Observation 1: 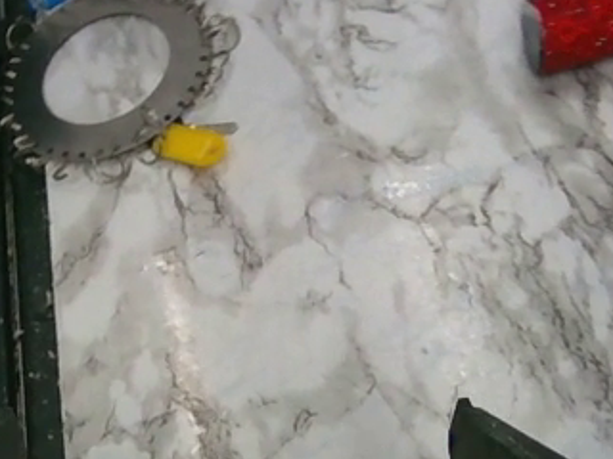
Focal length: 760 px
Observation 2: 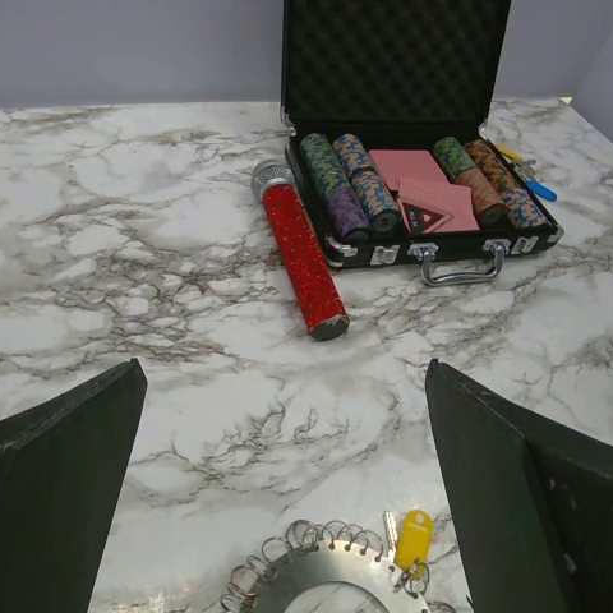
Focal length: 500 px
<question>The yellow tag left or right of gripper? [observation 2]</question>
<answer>right</answer>
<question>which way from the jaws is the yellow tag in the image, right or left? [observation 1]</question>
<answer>left</answer>
